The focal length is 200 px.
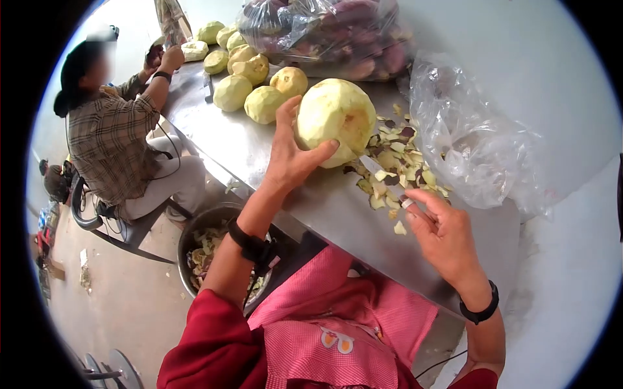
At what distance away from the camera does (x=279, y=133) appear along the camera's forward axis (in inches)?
10.54

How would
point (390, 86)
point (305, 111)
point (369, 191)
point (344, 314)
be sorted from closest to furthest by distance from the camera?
point (305, 111) → point (369, 191) → point (344, 314) → point (390, 86)

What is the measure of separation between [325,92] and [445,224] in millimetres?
235

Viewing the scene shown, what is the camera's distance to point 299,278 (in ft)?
1.30

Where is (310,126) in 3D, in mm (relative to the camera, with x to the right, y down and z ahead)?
(-26, -99, 263)

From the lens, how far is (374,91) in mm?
564

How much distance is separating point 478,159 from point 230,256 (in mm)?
504

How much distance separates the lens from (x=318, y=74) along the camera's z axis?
1.530ft

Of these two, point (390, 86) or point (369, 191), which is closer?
point (369, 191)

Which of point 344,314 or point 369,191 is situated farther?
point 344,314

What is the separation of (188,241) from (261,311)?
85.2cm

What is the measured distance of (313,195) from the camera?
38.9 cm

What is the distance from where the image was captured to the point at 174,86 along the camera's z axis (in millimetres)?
477

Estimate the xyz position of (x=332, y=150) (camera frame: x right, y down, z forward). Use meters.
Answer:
(0.004, -0.064, 0.261)

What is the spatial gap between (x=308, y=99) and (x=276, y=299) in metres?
0.39

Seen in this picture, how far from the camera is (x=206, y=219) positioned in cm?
89.9

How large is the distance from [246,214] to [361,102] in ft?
0.76

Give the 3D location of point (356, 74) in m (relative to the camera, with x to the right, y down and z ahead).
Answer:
(0.069, -0.322, 0.442)

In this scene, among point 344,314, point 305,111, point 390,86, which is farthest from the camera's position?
point 390,86

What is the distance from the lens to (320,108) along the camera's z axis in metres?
0.26

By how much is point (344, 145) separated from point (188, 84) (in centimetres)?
62.3

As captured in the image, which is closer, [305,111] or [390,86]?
[305,111]

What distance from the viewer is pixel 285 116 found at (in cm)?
26.7
